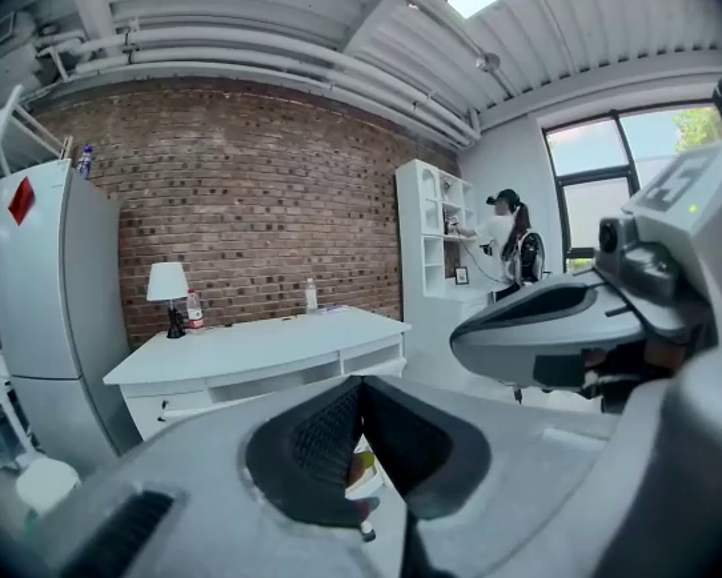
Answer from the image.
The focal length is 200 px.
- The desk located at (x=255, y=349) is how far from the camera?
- About 71.8 centimeters
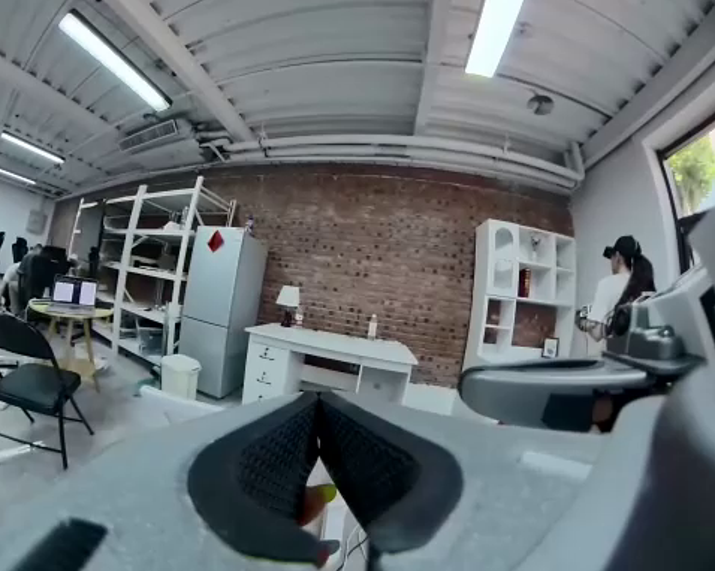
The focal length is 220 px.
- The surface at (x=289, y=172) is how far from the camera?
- About 232.0 centimeters
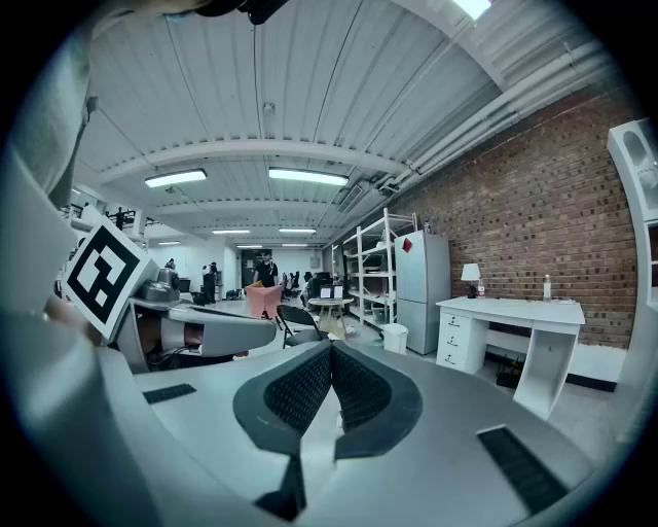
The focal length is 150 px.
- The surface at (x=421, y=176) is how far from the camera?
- About 197.2 centimeters
